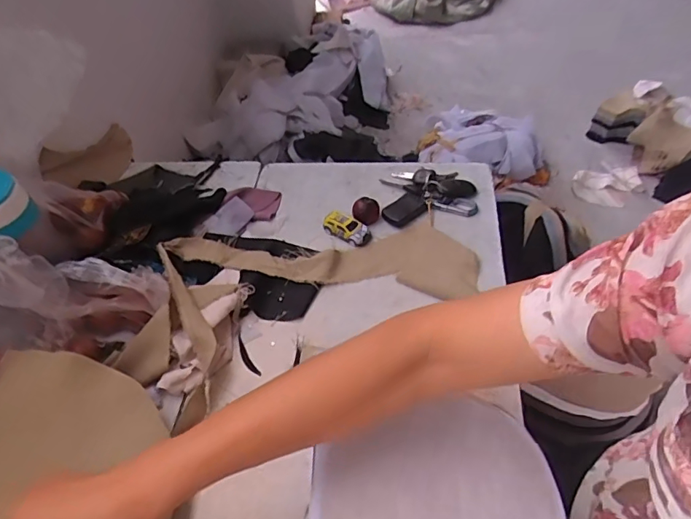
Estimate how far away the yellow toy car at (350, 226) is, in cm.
64.1
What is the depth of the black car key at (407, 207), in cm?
65.8
